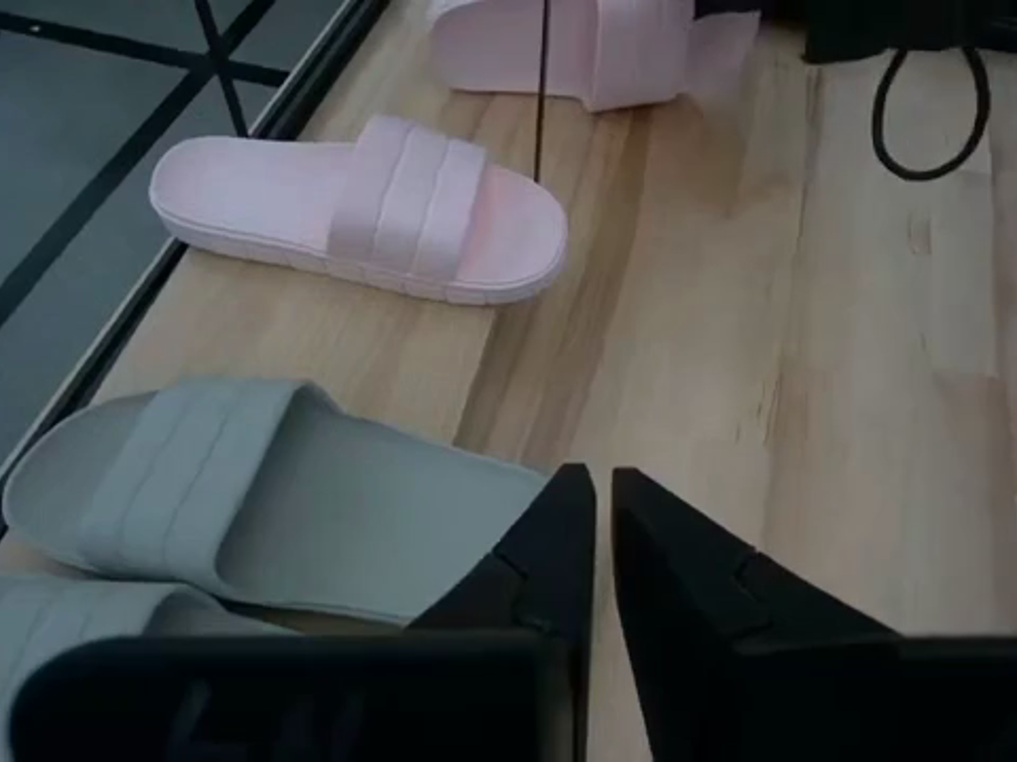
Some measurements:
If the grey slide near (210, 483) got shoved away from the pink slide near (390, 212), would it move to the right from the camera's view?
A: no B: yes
A
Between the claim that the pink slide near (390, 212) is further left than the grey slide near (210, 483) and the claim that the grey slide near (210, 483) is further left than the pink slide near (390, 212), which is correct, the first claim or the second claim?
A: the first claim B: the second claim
B
